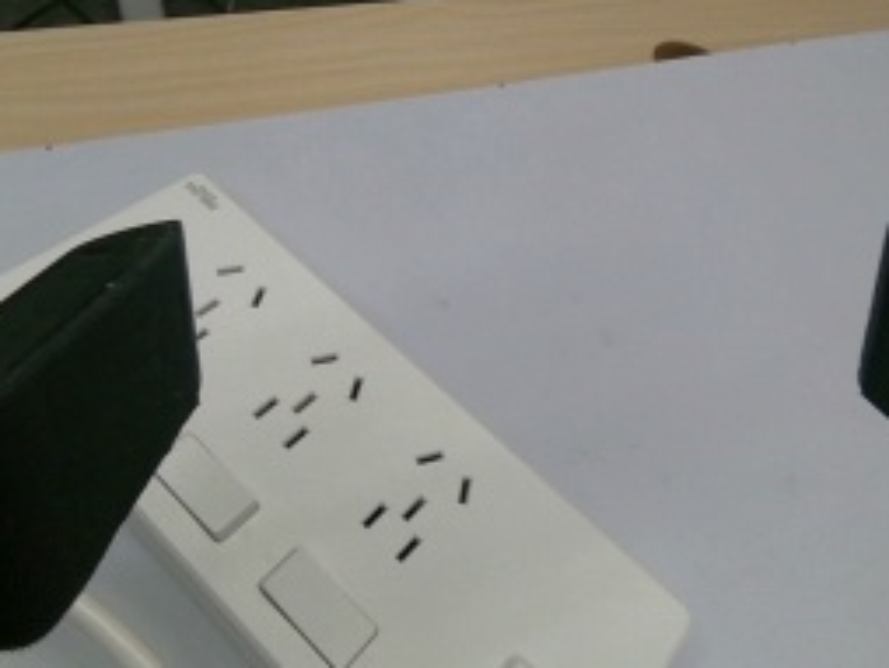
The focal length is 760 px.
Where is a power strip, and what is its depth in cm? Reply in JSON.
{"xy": [358, 526], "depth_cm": 20.3}
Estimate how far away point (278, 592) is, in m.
0.187
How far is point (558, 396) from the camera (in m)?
0.269
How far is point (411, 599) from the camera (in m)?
0.194
